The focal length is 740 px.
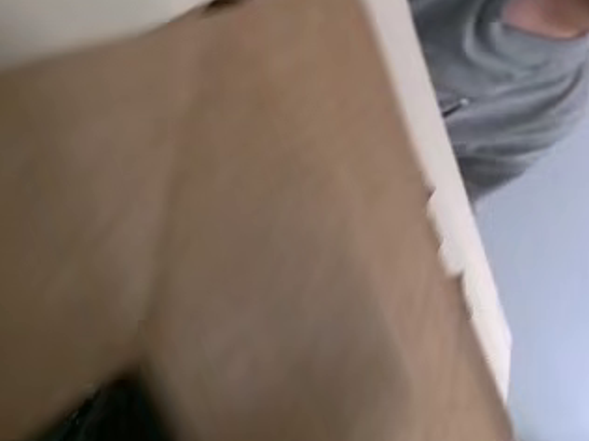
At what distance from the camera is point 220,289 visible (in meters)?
0.070

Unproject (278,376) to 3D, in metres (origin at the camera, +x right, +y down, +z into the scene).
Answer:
(-0.002, 0.016, 0.075)

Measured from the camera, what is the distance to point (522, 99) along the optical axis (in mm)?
880

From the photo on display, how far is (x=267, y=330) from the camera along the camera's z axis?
74 mm

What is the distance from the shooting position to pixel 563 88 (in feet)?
2.873

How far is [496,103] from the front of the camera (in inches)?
34.64

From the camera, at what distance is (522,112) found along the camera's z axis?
2.903 ft

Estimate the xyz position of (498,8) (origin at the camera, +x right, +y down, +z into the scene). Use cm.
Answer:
(23.3, -24.2, 83.9)

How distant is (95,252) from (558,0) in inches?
33.95

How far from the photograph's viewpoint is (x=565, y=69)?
86.8cm

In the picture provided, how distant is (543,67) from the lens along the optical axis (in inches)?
34.09

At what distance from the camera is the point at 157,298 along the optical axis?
0.217ft

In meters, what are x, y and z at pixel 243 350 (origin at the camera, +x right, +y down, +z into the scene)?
(-0.005, 0.012, 0.070)

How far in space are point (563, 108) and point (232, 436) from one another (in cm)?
89.4
